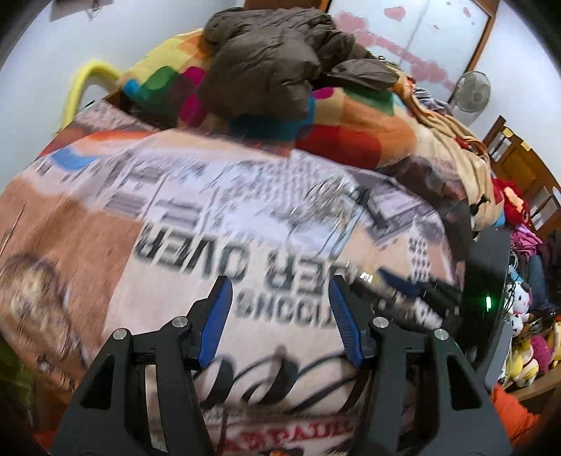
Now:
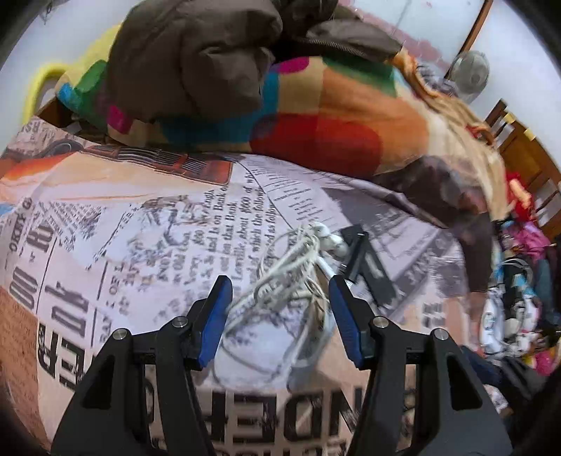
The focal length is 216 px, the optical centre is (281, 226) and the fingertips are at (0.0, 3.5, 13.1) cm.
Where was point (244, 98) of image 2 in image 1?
[302, 112]
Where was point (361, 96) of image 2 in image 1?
[368, 115]
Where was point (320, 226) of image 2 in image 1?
[343, 183]
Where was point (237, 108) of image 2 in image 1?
[294, 117]
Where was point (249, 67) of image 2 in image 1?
[304, 94]
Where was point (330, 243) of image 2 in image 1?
[347, 190]
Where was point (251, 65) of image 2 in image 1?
[304, 92]
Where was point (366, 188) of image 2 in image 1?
[371, 175]
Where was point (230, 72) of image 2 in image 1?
[295, 96]
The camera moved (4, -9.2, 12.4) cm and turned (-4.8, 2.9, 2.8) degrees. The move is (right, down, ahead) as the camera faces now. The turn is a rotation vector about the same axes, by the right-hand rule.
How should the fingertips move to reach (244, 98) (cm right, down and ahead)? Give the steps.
In image 1: (302, 112)
Lens distortion: too large to triangulate
Estimated depth ≈ 16.3 cm
Right of the camera ≈ -3.2 cm
Down from the camera ≈ -11.2 cm
From the fingertips = (right, down, depth) − fingertips = (-3.2, -11.2, 16.3) − (0.0, 3.5, 13.1) = (-3.2, -14.7, 3.2) cm
Between the fingers? no
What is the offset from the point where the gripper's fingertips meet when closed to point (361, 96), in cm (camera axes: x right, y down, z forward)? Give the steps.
In image 1: (368, 115)
Lens distortion: too large to triangulate
Estimated depth ≈ 24.2 cm
Right of the camera ≈ 11.1 cm
Down from the camera ≈ -17.9 cm
From the fingertips = (right, down, depth) − fingertips = (11.1, -17.9, 24.2) − (0.0, 3.5, 13.1) = (11.1, -21.4, 11.1) cm
Between the fingers? no
